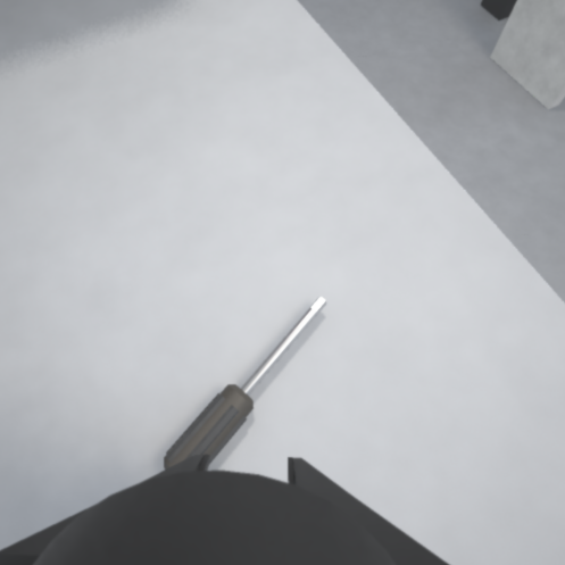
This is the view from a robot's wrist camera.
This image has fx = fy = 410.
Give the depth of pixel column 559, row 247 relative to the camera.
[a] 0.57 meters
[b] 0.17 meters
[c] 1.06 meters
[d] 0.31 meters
[c]
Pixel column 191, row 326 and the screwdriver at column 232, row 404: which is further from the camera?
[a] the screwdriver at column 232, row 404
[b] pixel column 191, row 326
[b]
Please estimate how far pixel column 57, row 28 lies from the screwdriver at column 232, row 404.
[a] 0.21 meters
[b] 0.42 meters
[b]
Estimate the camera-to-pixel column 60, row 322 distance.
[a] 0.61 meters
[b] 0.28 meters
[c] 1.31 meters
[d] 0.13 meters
[b]
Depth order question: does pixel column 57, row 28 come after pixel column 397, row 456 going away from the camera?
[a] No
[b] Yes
[b]
